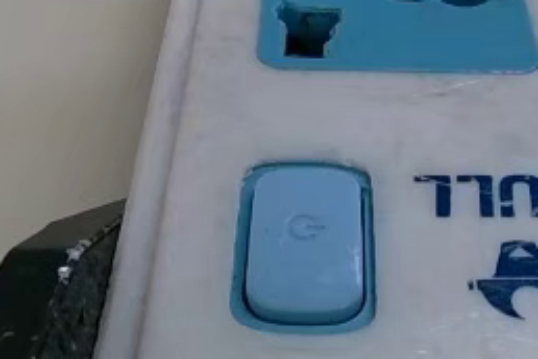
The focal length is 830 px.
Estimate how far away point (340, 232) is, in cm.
7.7
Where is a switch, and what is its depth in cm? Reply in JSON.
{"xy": [305, 216], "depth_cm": 7.8}
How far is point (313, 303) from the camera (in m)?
0.072
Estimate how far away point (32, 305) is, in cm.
6.8
